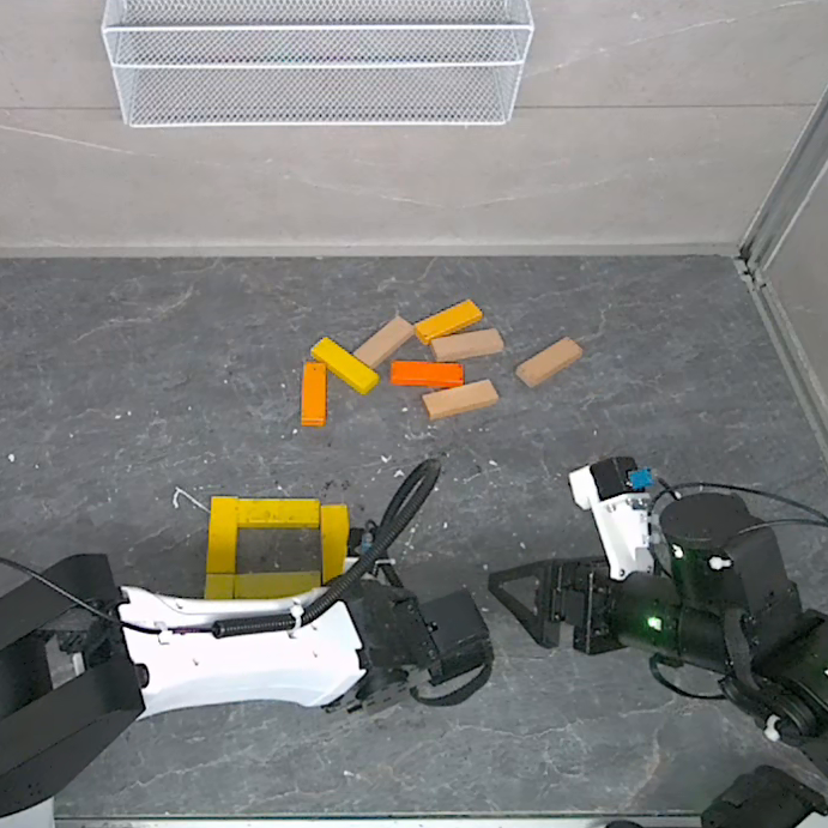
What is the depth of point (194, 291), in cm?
119.2
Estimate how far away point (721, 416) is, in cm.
106.5
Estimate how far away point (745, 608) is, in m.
0.565
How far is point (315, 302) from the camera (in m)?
1.178
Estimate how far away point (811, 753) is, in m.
0.544
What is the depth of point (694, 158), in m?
1.149
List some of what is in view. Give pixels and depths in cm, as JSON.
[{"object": "tan wooden block", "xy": [538, 367], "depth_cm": 109.9}, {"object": "yellow block angled", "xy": [339, 361], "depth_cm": 110.3}, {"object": "amber yellow block", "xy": [465, 313], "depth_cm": 115.4}, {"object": "orange block upright", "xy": [314, 375], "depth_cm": 108.4}, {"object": "orange block flat", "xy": [400, 373], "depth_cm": 109.7}, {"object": "white wire mesh basket", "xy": [183, 58], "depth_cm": 89.8}]
